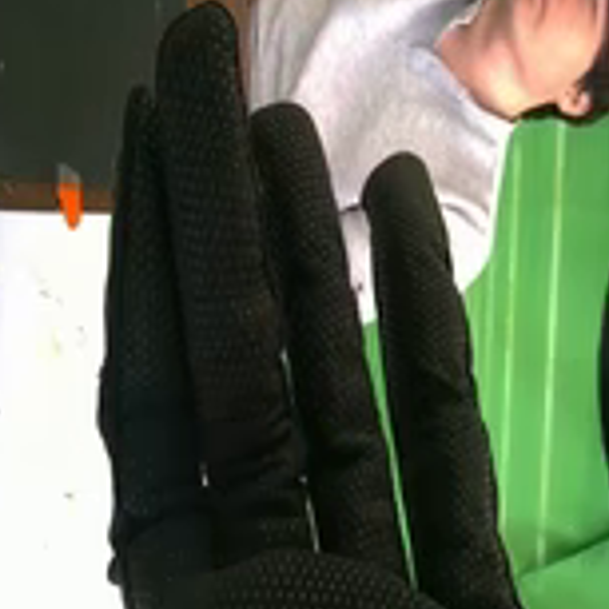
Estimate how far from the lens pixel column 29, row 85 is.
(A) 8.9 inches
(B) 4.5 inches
A
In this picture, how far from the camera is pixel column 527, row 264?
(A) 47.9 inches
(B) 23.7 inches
A
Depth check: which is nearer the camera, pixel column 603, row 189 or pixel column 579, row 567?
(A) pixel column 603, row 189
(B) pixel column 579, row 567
A
